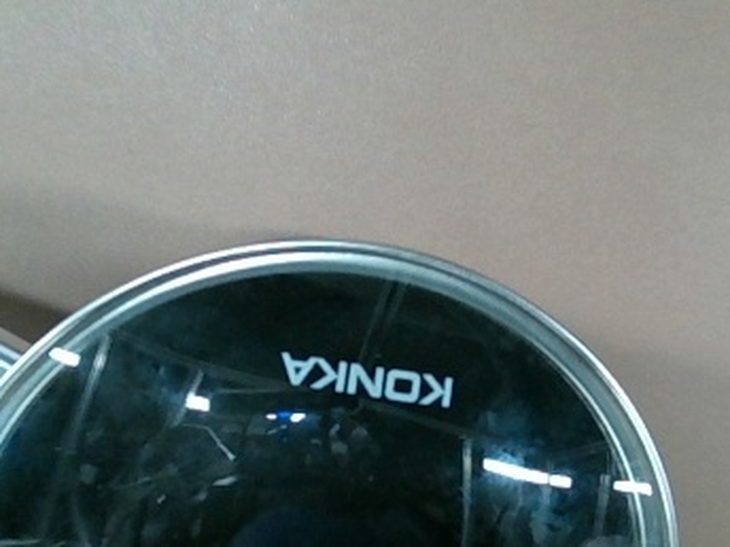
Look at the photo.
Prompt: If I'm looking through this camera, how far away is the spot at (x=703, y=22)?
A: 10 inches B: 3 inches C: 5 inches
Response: A: 10 inches

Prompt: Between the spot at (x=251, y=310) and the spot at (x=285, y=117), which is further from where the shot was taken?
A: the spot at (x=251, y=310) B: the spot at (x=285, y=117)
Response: B: the spot at (x=285, y=117)

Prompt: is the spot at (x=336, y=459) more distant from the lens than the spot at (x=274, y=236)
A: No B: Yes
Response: A: No

